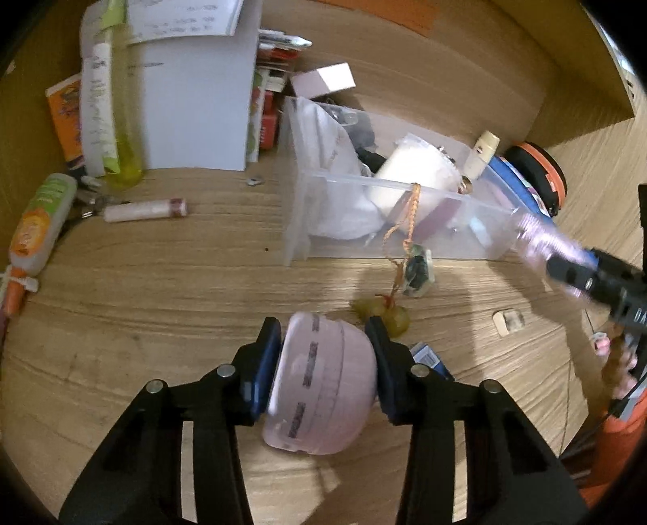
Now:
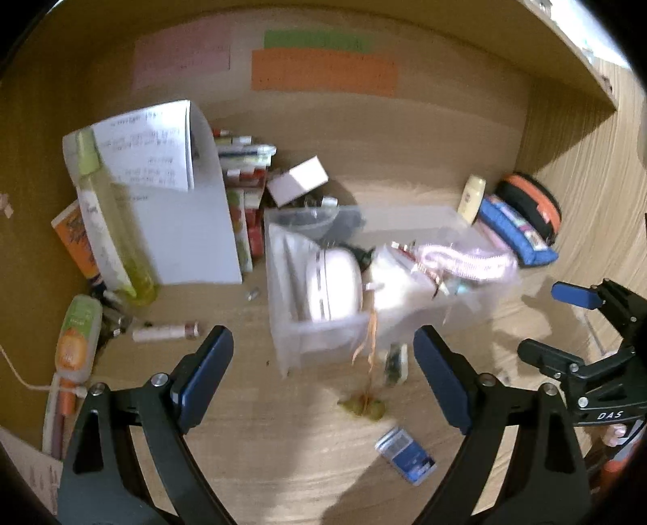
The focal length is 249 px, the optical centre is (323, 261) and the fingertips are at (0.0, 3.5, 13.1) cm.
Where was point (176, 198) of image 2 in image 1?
[197, 63]
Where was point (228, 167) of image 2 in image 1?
[261, 41]
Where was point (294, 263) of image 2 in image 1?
[322, 132]
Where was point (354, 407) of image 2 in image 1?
[374, 309]
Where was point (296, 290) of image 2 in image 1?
[322, 154]
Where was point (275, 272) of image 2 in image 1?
[301, 134]
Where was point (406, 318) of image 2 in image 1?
[438, 207]
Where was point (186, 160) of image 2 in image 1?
[235, 4]
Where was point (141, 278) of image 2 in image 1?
[131, 153]
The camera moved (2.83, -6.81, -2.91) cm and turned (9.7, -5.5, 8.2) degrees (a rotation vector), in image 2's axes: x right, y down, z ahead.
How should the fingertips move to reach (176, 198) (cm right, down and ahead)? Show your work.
In image 1: (197, 63)
Lens distortion: too large to triangulate
Depth ≈ 21.4 cm
Right of the camera ≈ -14.9 cm
Down from the camera ≈ -6.3 cm
From the fingertips = (right, down, depth) - fingertips = (-14.9, -6.3, 21.4) - (0.0, 3.5, 13.1) = (-14.9, -9.8, 8.3) cm
Between the fingers? no
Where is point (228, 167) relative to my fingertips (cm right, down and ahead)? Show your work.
In image 1: (261, 41)
Lens distortion: too large to triangulate
Depth ≈ 21.9 cm
Right of the camera ≈ -9.3 cm
Down from the camera ≈ -9.3 cm
From the fingertips = (right, down, depth) - fingertips = (-9.3, -9.3, 21.9) - (0.0, 3.5, 13.1) = (-9.3, -12.8, 8.8) cm
Between the fingers? no
